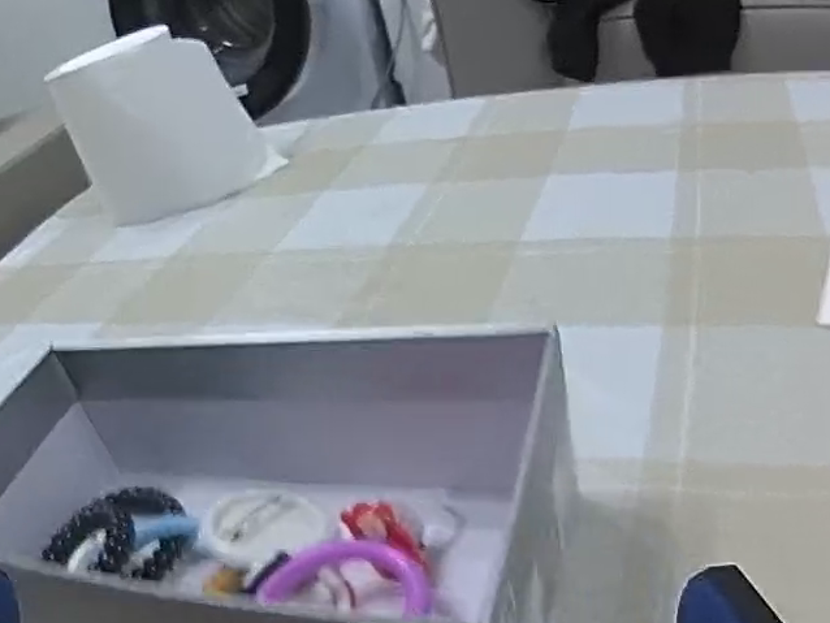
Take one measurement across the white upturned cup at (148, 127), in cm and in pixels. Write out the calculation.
Physical size ≈ 12.0 cm
Edge pixels: (80, 161), (232, 88)
Size in pixels = sqrt((232 - 80)^2 + (161 - 88)^2) = 169 px
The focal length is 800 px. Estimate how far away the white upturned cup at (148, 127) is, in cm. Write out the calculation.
Distance from the camera = focal length * physical size / size in pixels = 800 * 12.0 / 169 = 56.8 cm
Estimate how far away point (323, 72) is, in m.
1.476
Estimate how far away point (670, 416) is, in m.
0.258
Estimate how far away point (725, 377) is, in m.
0.265
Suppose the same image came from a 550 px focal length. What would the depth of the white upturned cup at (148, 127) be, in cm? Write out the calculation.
Distance from the camera = focal length * physical size / size in pixels = 550 * 12.0 / 169 = 39.1 cm
